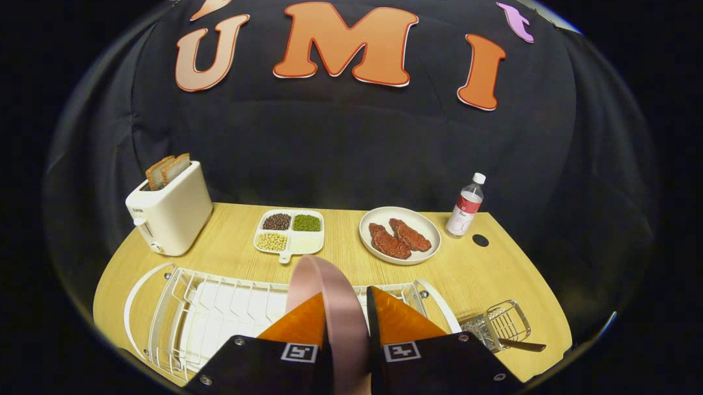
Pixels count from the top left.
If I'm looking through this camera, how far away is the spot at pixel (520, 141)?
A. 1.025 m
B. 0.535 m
B

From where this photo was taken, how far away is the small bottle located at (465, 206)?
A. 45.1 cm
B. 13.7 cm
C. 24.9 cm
A

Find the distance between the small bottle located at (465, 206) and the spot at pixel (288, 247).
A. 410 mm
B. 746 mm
A

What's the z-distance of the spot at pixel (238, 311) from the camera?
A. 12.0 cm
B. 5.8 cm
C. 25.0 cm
C

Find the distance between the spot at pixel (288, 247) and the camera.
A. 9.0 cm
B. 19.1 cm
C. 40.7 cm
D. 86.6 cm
C

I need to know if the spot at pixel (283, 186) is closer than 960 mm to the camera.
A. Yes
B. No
A

